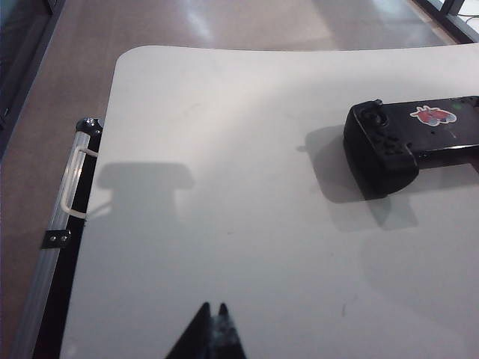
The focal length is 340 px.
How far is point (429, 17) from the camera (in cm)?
214.6
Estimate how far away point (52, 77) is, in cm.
161.8
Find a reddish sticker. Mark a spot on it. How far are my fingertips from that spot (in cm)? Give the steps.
Where the fingertips would meet: pixel (212, 316), depth ≈ 9.5 cm
Reddish sticker: pixel (435, 116), depth ≈ 38.6 cm
Ahead = object depth − fingertip depth = 38.6 − 9.5 = 29.1 cm
Right of the fingertips ≈ 22.3 cm
Down from the fingertips ≈ -11.0 cm
Total distance = √(ahead² + right² + down²) = √(29.1² + 22.3² + (-11.0)²) = 38.3 cm
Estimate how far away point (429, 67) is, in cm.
49.9
